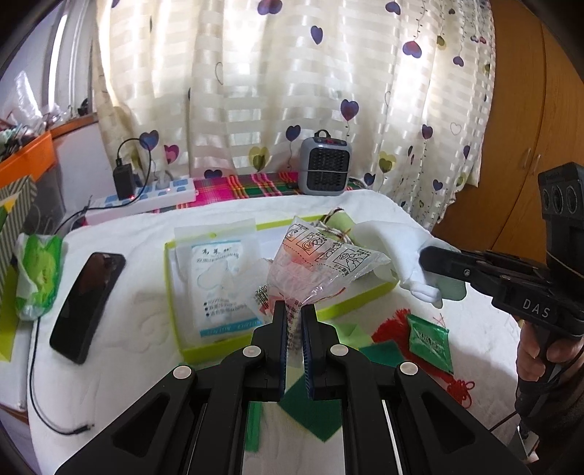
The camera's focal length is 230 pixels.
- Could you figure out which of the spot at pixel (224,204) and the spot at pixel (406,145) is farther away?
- That would be the spot at pixel (406,145).
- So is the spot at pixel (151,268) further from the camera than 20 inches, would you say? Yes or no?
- no
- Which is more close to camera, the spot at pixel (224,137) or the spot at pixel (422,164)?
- Closer: the spot at pixel (224,137)
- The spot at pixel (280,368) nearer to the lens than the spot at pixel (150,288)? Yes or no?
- yes
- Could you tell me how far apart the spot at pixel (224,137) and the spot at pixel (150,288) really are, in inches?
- 14.9 inches or so.
